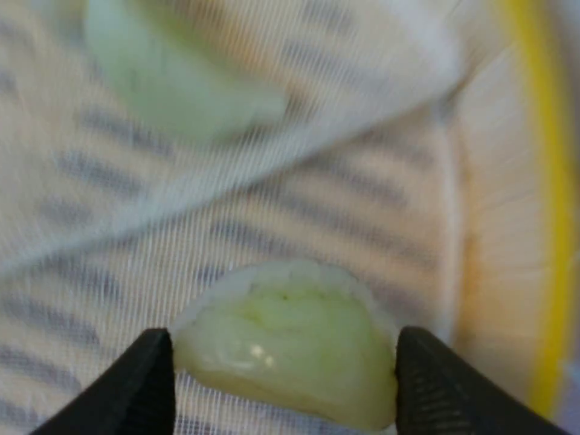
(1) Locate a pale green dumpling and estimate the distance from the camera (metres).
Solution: (x=290, y=339), 0.107 metres
